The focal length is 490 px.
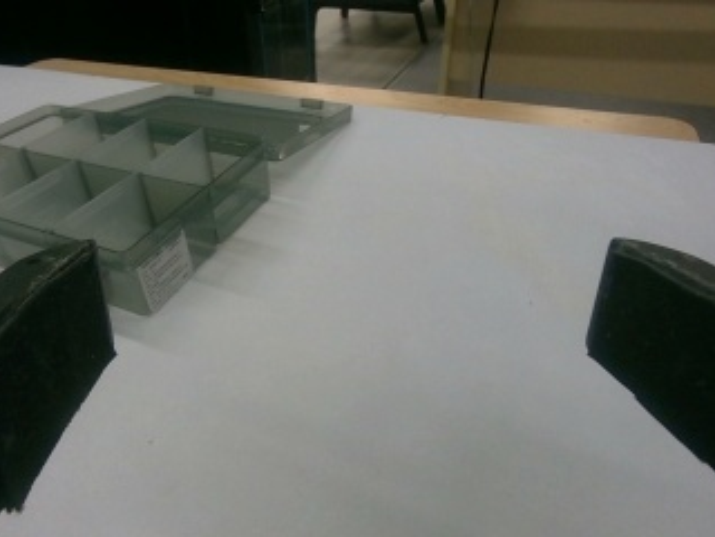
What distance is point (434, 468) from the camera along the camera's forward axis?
0.570 feet

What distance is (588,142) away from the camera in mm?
367

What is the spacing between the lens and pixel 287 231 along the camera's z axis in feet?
0.95

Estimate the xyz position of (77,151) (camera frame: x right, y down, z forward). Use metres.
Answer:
(-0.199, -0.083, 0.327)

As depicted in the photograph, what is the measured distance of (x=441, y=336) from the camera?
0.22m

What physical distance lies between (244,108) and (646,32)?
1254mm

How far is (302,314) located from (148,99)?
0.35 m

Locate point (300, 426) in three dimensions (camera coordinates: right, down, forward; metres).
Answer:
(-0.022, 0.061, 0.186)

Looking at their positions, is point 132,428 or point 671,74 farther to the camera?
point 671,74

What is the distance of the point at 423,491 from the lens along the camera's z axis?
0.17m

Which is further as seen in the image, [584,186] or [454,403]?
[584,186]

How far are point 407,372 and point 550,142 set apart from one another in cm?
24.4

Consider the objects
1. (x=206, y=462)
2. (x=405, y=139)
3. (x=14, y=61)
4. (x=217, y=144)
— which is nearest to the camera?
(x=206, y=462)

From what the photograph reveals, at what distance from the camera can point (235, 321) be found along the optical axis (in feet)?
0.76

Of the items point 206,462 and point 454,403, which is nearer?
point 206,462

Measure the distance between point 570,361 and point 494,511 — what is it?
7.7 centimetres

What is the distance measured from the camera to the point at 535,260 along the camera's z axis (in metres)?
0.26

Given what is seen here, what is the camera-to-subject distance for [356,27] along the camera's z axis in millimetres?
3253

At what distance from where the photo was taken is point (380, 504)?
16.4cm

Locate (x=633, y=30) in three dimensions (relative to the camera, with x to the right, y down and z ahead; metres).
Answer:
(0.689, -0.598, 1.278)

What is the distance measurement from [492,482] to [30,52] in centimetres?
116.5

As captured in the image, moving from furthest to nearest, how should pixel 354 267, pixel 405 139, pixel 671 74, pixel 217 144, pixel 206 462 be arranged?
pixel 671 74 → pixel 405 139 → pixel 217 144 → pixel 354 267 → pixel 206 462

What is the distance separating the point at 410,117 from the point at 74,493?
14.14 inches
